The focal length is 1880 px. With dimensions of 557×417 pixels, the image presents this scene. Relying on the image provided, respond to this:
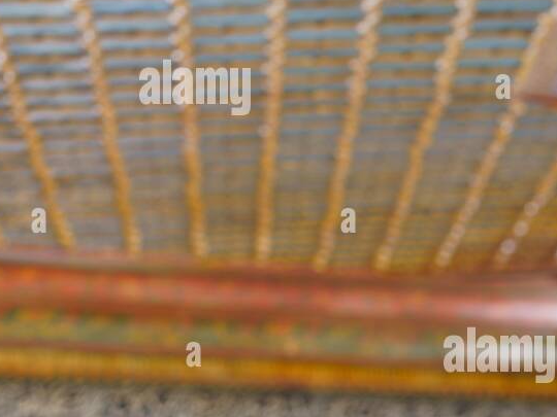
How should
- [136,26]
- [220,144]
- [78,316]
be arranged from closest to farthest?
[136,26], [220,144], [78,316]

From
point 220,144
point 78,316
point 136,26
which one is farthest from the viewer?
point 78,316

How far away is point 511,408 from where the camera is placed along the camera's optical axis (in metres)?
11.3

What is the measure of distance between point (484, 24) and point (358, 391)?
493 centimetres

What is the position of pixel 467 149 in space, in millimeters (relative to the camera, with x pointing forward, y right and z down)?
(7534, 754, -235)

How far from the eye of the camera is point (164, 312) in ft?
32.5

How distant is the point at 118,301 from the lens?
31.7 ft

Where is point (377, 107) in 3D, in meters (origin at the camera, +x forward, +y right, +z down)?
(6.94, 0.36, -0.37)

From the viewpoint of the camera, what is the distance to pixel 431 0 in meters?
5.84

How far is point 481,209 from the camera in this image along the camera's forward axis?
8.62 m

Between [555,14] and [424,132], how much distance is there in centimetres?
128

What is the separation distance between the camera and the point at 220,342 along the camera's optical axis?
1017 cm

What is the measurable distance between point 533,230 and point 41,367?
102 inches

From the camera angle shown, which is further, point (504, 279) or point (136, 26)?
point (504, 279)

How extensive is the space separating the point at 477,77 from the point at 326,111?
617 millimetres

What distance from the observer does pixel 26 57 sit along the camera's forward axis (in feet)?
20.0

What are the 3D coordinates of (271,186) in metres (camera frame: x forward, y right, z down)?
(8.02, -0.03, -0.09)

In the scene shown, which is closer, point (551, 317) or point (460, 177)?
point (460, 177)

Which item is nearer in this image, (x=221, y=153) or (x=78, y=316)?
(x=221, y=153)

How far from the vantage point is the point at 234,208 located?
8.47 m

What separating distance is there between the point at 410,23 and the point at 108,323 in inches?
162

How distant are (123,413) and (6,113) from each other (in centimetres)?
343

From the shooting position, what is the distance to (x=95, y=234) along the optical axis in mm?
8981
